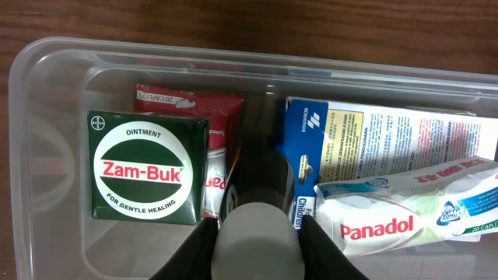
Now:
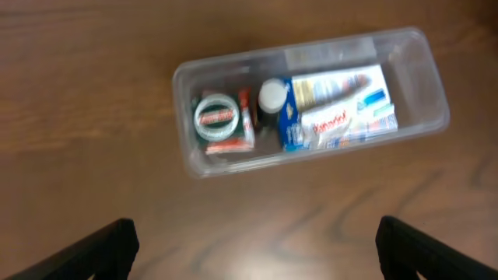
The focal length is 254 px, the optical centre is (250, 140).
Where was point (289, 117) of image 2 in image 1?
[300, 177]
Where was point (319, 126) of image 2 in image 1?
[355, 228]
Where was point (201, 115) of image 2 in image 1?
[111, 158]
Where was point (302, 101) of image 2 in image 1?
[334, 156]
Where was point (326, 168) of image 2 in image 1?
hidden
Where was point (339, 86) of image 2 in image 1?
[413, 140]
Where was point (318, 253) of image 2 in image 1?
out of view
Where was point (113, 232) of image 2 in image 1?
on the gripper
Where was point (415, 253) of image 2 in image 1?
on the gripper
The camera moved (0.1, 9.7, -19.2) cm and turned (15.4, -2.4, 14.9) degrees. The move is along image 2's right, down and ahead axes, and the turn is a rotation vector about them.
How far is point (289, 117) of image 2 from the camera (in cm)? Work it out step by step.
Match in image 1: (300, 177)
Lens distortion: small
With the camera's turn undone = (300, 177) rotated by (-15.4, 2.4, -14.9) degrees = (333, 234)
Disparity in y = 234 - 117 = 117 px
Pixels from centre = 234 - 140 = 94 px
Depth = (focal length × move down - pixels from centre × move ahead) / disparity = (254 × 9.7 - 94 × (-19.2)) / 117 = (2463.8 - (-1804.8)) / 117 = 4268.6 / 117 = 36.5 cm
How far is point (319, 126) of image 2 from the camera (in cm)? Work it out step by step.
Match in image 1: (355, 228)
Lens distortion: small
With the camera's turn undone = (355, 228) rotated by (-15.4, 2.4, -14.9) degrees = (414, 278)
Disparity in y = 278 - 126 = 152 px
Pixels from centre = 278 - 140 = 138 px
Depth = (focal length × move down - pixels from centre × move ahead) / disparity = (254 × 9.7 - 138 × (-19.2)) / 152 = (2463.8 - (-2649.6)) / 152 = 5113.4 / 152 = 33.6 cm
